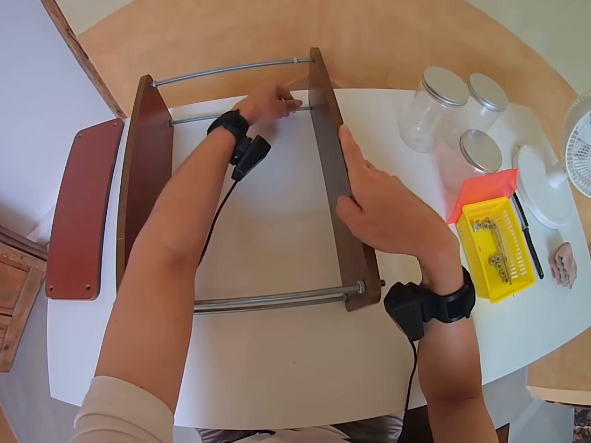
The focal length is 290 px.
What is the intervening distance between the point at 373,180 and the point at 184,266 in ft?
0.665

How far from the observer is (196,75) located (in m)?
0.404

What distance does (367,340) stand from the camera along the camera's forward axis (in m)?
0.417

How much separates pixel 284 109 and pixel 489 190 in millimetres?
364

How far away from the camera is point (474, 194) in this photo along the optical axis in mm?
394

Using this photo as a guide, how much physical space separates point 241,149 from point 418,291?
0.290 meters

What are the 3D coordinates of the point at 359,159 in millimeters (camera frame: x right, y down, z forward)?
(67, -65, 289)

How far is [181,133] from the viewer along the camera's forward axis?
0.532 meters

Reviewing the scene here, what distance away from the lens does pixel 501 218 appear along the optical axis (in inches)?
16.57

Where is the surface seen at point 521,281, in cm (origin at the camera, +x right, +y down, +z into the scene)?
(39.6, 10.1, 37.7)

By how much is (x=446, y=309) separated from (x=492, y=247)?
0.924ft

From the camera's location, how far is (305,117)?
53.1cm

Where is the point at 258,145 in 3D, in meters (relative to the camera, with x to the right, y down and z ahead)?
(-0.053, -0.111, 0.409)

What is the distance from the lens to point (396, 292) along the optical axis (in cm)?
26.2

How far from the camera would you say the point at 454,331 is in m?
0.254

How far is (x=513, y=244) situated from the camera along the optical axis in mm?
398
